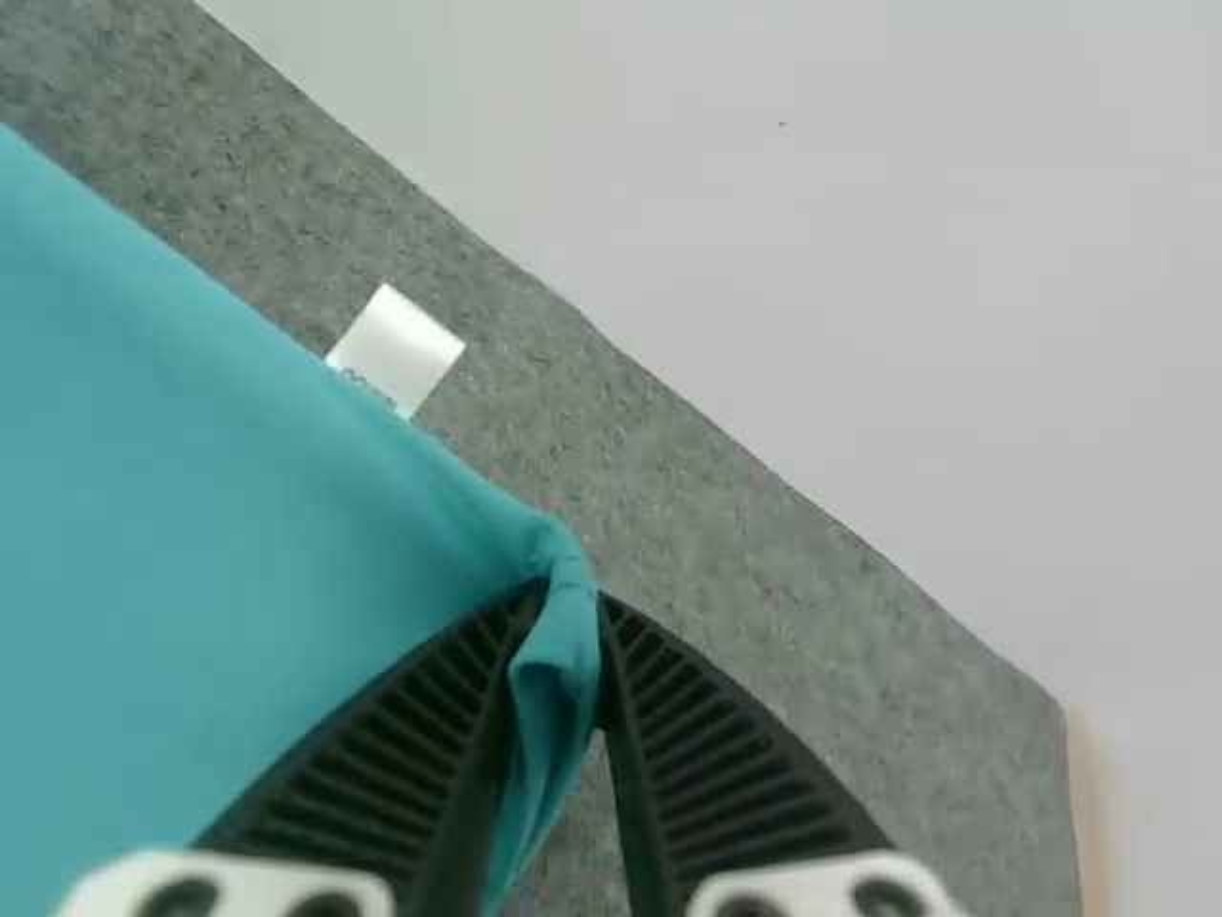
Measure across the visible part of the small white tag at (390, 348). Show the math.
Actual size: about 3.7 cm
Edges: (355, 321), (437, 384)
Size in the image = sqrt((437 - 355)^2 + (384 - 321)^2) = 103 px
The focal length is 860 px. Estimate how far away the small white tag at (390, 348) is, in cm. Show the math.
Distance from the camera = focal length * actual size / size in the image = 860 * 3.7 / 103 = 30.9 cm
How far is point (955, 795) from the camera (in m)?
0.42
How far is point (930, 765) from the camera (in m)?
0.42
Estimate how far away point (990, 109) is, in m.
0.30
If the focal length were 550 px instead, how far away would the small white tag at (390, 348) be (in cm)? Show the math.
Distance from the camera = focal length * actual size / size in the image = 550 * 3.7 / 103 = 19.8 cm
